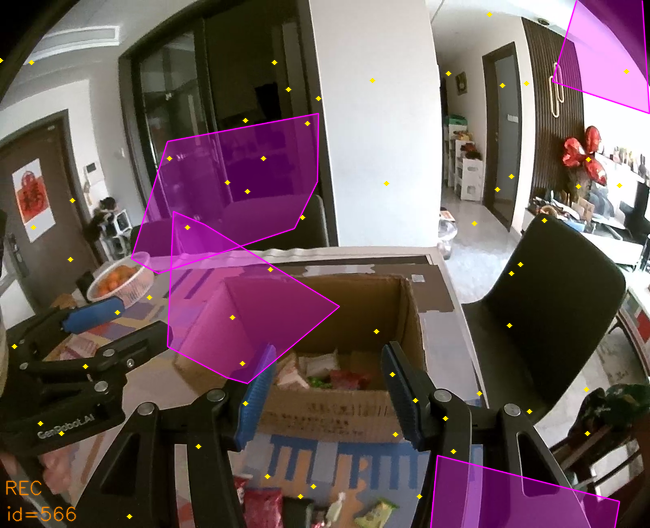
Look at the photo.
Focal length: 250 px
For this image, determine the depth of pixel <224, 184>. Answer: 151.3cm.
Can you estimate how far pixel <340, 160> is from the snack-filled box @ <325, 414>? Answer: 126.4cm.
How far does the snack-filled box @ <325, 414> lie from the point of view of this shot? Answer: 19.8cm.
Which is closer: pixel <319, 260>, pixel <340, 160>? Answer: Pixel <319, 260>.
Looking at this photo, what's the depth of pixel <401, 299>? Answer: 28.4cm.
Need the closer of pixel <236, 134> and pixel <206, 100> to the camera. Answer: Pixel <206, 100>.
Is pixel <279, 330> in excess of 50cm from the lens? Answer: No.
